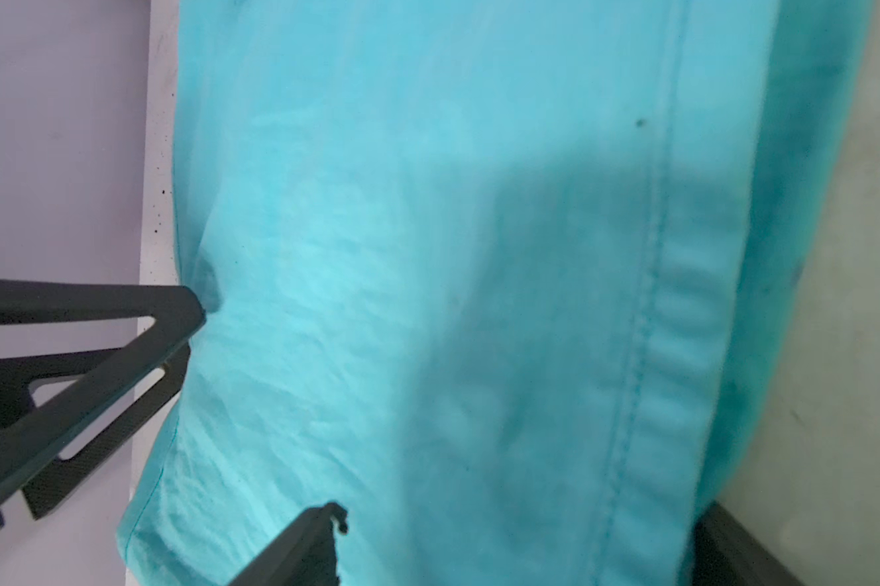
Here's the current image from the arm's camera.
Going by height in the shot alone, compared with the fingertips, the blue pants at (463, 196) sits higher.
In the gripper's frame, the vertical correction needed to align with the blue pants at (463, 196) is 57 mm up.
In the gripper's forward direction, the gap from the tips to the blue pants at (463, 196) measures 40 mm.
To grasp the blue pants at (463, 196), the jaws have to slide left.
